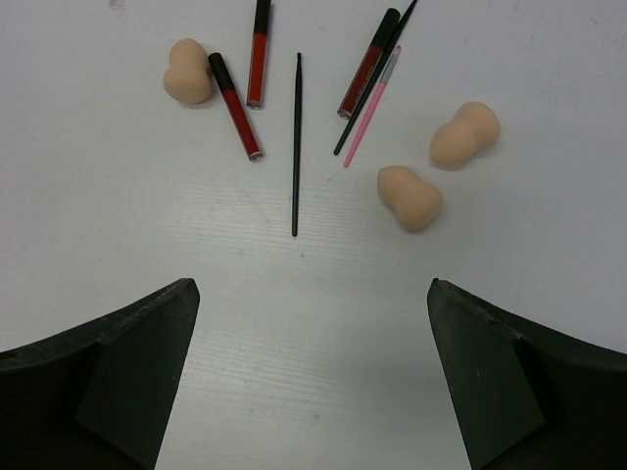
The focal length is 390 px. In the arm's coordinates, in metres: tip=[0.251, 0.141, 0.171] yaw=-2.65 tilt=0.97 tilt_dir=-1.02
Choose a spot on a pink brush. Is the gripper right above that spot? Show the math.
Pink brush: at (388, 70)
Where the gripper would land: (330, 281)
Offset right in the picture ≈ 0.052 m
Offset up in the picture ≈ 0.181 m
Picture right, in the arm's axes = (cos(yaw), sin(yaw)) = (cos(-2.65), sin(-2.65)) = (-0.882, -0.472)
Picture up, in the arm's axes = (-sin(yaw), cos(yaw)) = (0.472, -0.882)
Move = offset right · picture right + offset up · picture up = 0.052 · (-0.882, -0.472) + 0.181 · (0.472, -0.882) = (0.040, -0.184) m
New position = tip + move = (0.251, 0.141) + (0.040, -0.184) = (0.291, -0.043) m
Length of the move = √(0.040² + (-0.184)²) = 0.188 m
Lined up (within 0.02 m)? 0.188 ≥ 0.02, so no
